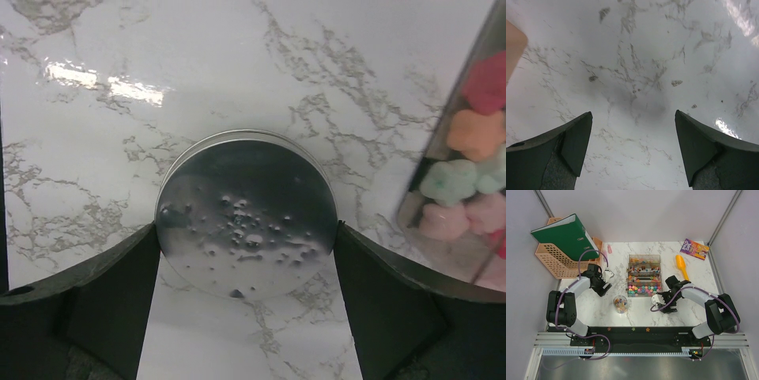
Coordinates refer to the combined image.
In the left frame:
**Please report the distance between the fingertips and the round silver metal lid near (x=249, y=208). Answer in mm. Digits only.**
21

